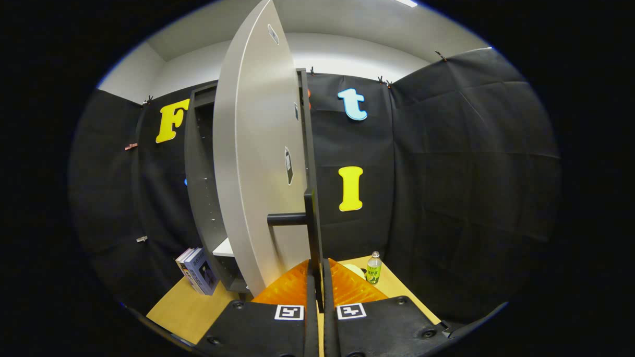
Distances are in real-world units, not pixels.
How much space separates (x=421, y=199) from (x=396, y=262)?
1.845 ft

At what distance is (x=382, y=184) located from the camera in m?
0.987

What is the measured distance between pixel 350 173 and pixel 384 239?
572mm

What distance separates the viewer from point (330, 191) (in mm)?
940

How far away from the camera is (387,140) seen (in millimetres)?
981

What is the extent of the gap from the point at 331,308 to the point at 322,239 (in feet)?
3.115

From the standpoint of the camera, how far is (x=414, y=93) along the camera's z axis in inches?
29.61

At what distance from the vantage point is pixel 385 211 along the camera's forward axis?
3.281ft

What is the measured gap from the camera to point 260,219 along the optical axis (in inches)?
5.19

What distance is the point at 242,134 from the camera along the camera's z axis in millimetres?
114

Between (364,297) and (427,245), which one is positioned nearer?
(364,297)

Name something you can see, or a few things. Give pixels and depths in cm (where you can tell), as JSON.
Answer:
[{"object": "green label", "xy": [374, 271], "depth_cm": 52.1}, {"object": "white shelf", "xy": [223, 248], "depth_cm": 47.0}, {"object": "dark grey shoe cabinet", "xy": [201, 191], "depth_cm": 44.4}, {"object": "pale wooden floor", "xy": [188, 309]}]

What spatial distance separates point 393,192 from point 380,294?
1.036 metres

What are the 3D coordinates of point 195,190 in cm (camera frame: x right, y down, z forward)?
(-35.9, 3.5, 41.1)

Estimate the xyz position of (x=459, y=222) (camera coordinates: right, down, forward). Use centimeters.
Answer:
(65.9, 22.0, 56.2)

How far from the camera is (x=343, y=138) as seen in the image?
3.076ft

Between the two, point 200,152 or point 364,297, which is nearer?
point 364,297
